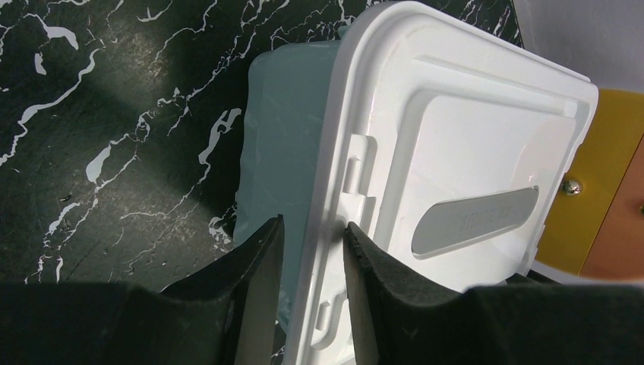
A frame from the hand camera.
How far does the camera sit from the surface at (324,339)?
Answer: 166 mm.
How far back from the lens is the surface at (134,204)?
Answer: 237 mm.
Is it the surface at (574,259) or the surface at (107,20) that's closer to the camera?
Answer: The surface at (107,20).
How far does the camera sit from the surface at (395,32)?
Answer: 126 mm.
The surface at (39,149) is less than 90 mm from camera, true? Yes or no?
Answer: No.
How far does the surface at (496,58) lie from the point of view of this shot?
Answer: 172 mm.
How far apart are the surface at (496,58) and the surface at (39,149) in real space, point to point?
Answer: 266 mm.
